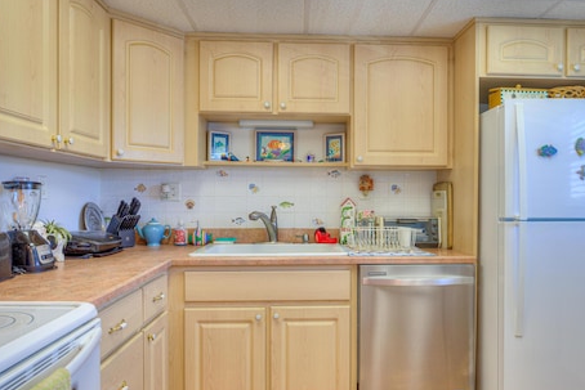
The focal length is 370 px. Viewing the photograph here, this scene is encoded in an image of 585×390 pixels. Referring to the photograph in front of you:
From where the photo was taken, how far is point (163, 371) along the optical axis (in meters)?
1.76

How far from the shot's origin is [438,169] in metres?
2.32

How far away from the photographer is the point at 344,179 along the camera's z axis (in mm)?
2465

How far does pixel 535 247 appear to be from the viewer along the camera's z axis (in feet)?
5.32

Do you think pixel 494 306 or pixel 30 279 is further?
pixel 494 306

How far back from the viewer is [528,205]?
1.62m

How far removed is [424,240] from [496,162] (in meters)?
0.72

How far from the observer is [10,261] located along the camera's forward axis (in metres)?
1.37

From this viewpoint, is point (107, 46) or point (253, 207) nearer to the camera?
point (107, 46)

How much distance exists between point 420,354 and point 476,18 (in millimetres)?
1793

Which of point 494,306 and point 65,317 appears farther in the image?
point 494,306

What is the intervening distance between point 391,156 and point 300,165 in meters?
0.56

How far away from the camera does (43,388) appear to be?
0.74m

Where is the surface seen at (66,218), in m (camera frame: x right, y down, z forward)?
(-1.23, 0.13, 2.09)

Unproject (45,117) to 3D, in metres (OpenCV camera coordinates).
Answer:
(-0.94, -0.29, 1.48)

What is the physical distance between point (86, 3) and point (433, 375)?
8.08 feet

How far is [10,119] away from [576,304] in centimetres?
242

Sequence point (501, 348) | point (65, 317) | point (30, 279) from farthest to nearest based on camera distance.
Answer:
point (501, 348)
point (30, 279)
point (65, 317)

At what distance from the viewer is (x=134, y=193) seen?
249 cm

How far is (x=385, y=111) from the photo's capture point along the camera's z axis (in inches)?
85.3

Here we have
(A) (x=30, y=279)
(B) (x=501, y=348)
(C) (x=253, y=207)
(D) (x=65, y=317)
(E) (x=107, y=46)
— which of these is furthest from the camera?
(C) (x=253, y=207)

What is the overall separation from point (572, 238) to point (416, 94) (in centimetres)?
113

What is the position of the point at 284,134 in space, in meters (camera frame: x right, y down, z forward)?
(-0.05, -0.40, 2.47)
